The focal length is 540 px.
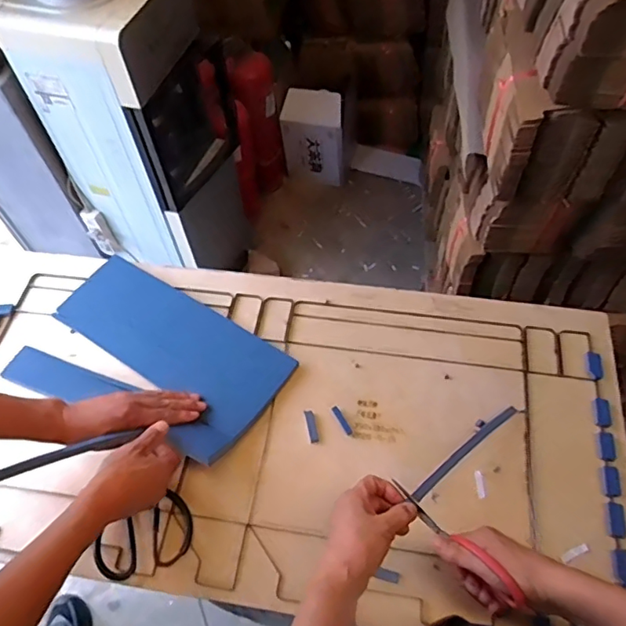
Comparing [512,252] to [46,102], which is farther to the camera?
[46,102]

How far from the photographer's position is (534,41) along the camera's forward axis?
2.720 feet

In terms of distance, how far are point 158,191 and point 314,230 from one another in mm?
808

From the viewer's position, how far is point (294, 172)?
2132mm

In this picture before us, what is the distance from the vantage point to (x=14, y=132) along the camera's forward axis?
4.331ft

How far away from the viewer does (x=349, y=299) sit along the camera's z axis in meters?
0.867

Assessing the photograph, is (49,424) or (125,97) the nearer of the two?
(49,424)

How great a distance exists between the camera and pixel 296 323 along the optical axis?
2.764ft

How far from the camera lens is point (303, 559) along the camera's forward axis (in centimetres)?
65.3

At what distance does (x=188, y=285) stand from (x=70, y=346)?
0.203m

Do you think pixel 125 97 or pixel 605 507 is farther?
pixel 125 97

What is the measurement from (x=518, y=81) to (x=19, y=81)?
3.477 feet

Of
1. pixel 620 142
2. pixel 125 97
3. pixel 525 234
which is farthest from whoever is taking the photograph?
pixel 125 97

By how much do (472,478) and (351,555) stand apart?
272 millimetres

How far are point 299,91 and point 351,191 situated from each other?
0.443 m

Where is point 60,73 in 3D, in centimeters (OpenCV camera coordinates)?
(-54.1, -51.3, 115.1)

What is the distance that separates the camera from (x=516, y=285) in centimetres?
126.8

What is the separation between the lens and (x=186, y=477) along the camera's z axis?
72.2cm

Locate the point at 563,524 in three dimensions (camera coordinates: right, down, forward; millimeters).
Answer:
(319, 269, 684)

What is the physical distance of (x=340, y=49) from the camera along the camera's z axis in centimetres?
194.8

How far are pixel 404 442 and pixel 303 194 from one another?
154.4cm

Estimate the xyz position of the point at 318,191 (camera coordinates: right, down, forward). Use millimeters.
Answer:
(23, -487, 2146)

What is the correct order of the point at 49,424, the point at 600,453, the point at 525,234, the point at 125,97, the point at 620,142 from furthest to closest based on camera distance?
the point at 125,97
the point at 525,234
the point at 620,142
the point at 600,453
the point at 49,424
